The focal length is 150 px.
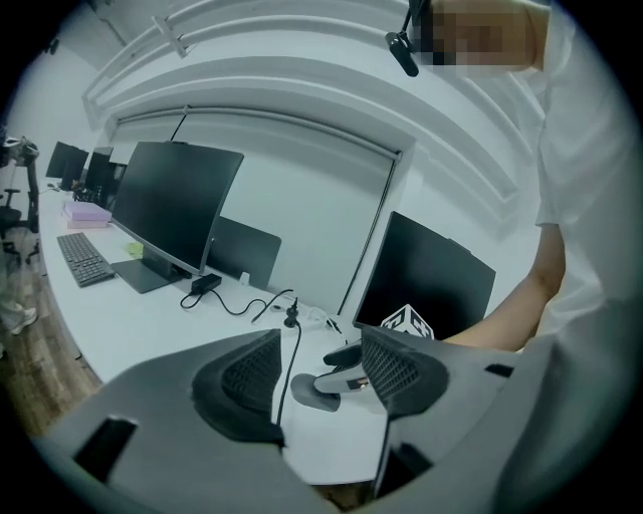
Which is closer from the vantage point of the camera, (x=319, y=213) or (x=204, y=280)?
(x=204, y=280)

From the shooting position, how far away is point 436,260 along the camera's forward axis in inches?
14.86

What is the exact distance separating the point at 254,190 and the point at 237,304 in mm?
704

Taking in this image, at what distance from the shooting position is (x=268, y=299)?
23.49 inches

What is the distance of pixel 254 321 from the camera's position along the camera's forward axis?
1.377 feet

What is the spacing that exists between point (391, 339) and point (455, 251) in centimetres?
49.4

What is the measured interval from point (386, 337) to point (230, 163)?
17.75 inches

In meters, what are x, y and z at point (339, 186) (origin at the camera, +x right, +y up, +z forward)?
(0.097, 0.427, 0.864)

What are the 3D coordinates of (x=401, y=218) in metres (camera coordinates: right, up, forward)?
(0.210, 0.103, 0.374)

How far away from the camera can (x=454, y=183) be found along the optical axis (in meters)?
0.703

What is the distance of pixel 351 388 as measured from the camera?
0.607 ft

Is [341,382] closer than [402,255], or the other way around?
[341,382]

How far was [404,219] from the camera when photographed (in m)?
0.374

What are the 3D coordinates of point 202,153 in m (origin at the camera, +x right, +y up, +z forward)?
(-0.328, 0.283, 0.298)

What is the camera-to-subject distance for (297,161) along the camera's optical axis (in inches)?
33.12

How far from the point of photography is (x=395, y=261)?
374mm

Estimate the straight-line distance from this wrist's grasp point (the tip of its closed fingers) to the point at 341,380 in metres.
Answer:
0.157

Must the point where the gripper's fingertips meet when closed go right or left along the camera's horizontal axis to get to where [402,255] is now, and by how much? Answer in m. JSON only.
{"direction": "right", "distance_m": 0.202}

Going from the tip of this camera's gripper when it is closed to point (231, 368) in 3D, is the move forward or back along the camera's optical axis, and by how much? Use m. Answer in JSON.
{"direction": "back", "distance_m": 0.063}

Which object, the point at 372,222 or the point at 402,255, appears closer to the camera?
the point at 402,255

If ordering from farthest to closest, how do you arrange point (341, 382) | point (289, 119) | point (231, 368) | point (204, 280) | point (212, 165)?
point (289, 119) → point (204, 280) → point (212, 165) → point (341, 382) → point (231, 368)

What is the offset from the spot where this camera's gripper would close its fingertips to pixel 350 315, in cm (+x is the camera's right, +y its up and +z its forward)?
(14.2, -27.5, 68.6)

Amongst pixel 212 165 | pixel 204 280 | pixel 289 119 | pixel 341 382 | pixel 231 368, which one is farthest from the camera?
pixel 289 119

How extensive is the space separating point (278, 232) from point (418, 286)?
2.498 ft

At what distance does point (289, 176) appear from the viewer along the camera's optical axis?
0.848m

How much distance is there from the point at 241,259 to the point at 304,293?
1.434 ft

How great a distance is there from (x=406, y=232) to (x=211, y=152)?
1.863 feet
